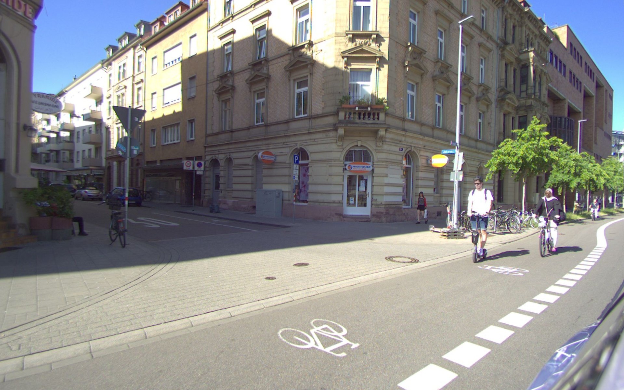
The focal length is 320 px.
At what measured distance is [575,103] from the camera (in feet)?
133

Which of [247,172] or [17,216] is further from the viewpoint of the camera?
[247,172]

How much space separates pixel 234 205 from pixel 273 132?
18.3ft

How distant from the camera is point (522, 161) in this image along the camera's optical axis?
19166mm

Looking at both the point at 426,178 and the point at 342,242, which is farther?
the point at 426,178

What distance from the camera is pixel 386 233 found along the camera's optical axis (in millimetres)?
12272

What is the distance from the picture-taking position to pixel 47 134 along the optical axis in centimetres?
5707

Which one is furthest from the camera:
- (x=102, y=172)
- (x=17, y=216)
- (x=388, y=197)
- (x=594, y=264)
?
(x=102, y=172)

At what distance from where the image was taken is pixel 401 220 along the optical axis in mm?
16645

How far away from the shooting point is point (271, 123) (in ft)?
62.4

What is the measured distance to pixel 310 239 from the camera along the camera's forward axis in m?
10.5

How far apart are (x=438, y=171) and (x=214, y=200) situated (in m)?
15.5

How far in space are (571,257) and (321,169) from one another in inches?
415

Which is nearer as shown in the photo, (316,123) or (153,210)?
(316,123)

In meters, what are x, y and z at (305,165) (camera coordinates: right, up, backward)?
(-0.19, 1.62, -21.15)

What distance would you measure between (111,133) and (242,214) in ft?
85.2

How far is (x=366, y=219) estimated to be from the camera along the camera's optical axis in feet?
52.1

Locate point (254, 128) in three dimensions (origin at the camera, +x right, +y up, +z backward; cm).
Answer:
(-329, 375, -2006)

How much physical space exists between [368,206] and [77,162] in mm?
46451

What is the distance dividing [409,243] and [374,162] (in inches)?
260

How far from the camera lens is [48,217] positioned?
8763 mm

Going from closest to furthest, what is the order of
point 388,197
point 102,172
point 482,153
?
point 388,197
point 482,153
point 102,172

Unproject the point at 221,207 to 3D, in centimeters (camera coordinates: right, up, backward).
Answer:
(-592, -110, -2215)
